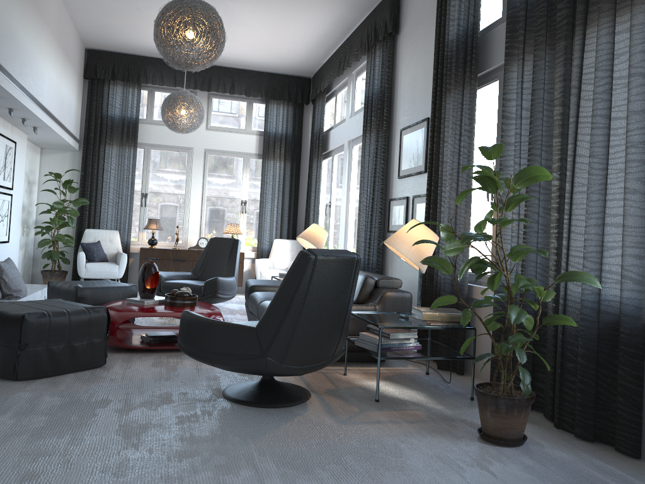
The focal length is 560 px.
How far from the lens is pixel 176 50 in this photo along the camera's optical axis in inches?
165

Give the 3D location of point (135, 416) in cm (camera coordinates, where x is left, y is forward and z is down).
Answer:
(86, 256, 90)

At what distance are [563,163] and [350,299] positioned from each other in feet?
4.26

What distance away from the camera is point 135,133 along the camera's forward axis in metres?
7.82

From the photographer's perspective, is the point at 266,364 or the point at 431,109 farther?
the point at 431,109

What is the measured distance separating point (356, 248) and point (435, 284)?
1834 millimetres

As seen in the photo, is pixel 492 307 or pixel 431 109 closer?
pixel 492 307

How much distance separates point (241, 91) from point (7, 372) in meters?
5.82

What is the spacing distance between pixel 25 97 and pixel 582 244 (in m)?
4.60

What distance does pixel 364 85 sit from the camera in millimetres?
6595

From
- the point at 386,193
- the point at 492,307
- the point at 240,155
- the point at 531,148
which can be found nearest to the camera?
the point at 531,148

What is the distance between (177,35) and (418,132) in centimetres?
216

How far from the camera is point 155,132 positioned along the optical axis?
26.3ft

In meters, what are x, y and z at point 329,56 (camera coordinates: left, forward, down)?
(-0.10, 7.48, -2.19)

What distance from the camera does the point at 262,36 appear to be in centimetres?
686

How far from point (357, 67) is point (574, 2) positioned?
3958 millimetres

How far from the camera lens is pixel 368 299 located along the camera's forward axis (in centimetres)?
398

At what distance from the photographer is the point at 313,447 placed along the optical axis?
2.30 metres

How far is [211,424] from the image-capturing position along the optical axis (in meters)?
2.52

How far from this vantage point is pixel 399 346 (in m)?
3.19

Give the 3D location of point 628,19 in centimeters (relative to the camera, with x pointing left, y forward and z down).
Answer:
(-141, 258, -93)

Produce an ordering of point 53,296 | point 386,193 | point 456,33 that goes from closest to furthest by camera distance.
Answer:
1. point 456,33
2. point 53,296
3. point 386,193

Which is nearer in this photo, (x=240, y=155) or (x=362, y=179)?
(x=362, y=179)
